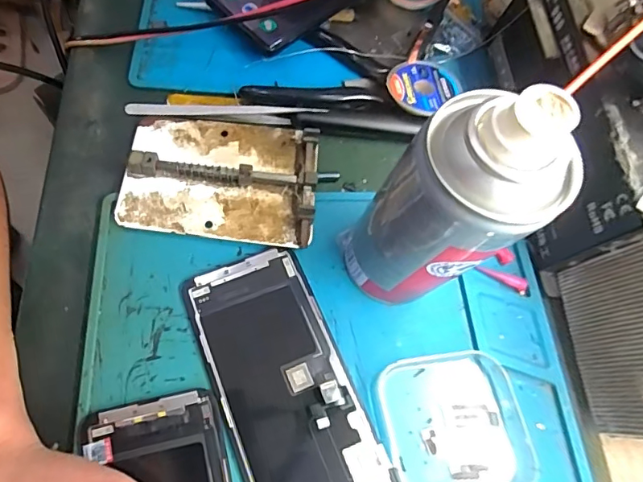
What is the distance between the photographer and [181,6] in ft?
1.071

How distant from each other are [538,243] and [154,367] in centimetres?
21.9

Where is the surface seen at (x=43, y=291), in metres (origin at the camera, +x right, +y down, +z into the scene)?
(-0.156, 0.029, 0.253)

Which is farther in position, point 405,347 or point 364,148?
point 364,148

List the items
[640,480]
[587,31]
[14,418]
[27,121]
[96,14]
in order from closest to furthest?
1. [14,418]
2. [587,31]
3. [640,480]
4. [96,14]
5. [27,121]

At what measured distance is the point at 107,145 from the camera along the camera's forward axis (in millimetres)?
289

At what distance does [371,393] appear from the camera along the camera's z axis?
272 mm

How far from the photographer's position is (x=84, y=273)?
0.260 meters

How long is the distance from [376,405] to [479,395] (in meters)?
0.052

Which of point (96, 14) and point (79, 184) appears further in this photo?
point (96, 14)

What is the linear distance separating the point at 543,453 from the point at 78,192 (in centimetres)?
28.5

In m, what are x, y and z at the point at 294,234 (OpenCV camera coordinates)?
(-0.018, -0.005, 0.284)

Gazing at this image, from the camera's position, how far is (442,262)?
0.213m

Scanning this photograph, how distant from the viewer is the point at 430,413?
27.1 centimetres

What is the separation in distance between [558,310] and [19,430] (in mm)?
281

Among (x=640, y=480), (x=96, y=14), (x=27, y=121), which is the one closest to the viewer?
(x=640, y=480)

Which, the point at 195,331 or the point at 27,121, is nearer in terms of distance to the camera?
the point at 195,331

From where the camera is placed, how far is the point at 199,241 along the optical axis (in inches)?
10.94

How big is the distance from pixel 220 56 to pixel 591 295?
25.8cm

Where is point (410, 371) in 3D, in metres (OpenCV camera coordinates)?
(0.042, 0.065, 0.276)

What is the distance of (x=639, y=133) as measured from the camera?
0.247 m

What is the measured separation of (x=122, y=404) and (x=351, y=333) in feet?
0.411

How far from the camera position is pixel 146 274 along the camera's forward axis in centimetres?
26.6
